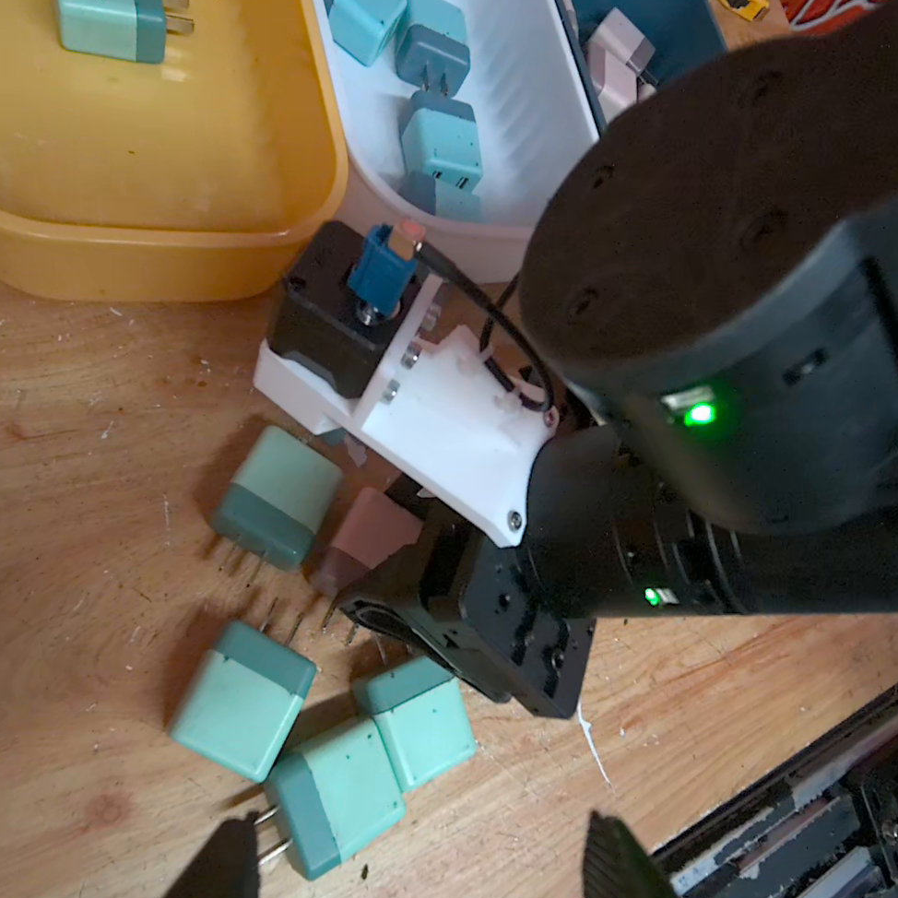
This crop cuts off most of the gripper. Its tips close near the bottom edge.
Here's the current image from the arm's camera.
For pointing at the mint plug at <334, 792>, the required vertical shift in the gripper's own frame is down.
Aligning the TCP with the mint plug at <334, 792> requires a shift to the left.
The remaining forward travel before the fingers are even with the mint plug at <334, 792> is 4.0in.
